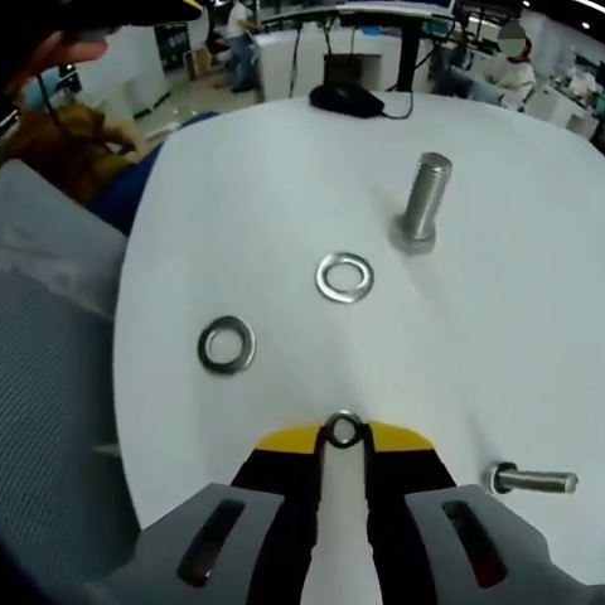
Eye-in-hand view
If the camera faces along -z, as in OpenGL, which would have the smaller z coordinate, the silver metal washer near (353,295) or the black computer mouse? The black computer mouse.
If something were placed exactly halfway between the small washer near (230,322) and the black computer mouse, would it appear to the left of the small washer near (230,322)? No.
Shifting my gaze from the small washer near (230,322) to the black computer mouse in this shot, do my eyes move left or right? Right.
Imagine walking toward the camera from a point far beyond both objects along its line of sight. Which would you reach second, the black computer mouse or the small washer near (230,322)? The small washer.
